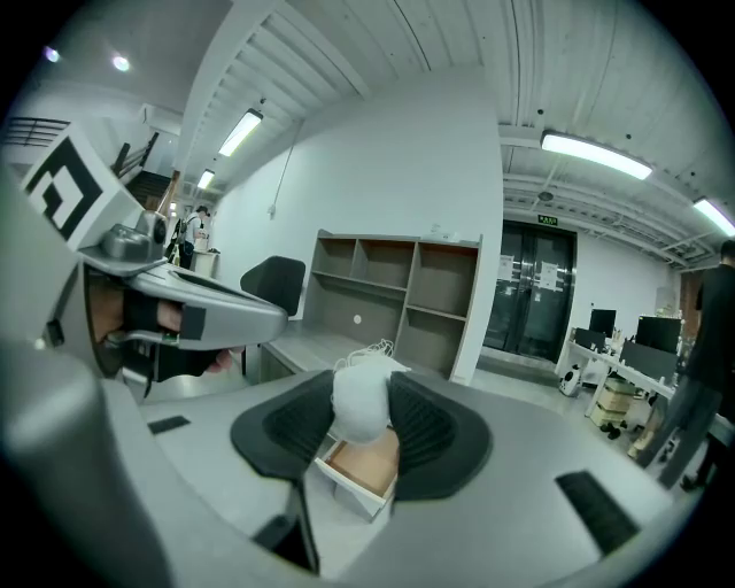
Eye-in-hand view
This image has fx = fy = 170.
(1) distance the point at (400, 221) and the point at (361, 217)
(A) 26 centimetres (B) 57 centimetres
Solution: (A) 26 centimetres
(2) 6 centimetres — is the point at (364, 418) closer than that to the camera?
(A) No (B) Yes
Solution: (A) No
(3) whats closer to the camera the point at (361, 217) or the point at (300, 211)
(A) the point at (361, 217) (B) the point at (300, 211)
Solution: (A) the point at (361, 217)
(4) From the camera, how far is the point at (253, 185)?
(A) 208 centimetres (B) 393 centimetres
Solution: (A) 208 centimetres
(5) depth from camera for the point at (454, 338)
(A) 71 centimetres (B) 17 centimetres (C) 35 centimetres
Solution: (A) 71 centimetres
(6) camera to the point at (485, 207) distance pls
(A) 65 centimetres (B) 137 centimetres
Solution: (A) 65 centimetres
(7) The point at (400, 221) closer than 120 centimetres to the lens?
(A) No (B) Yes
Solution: (B) Yes
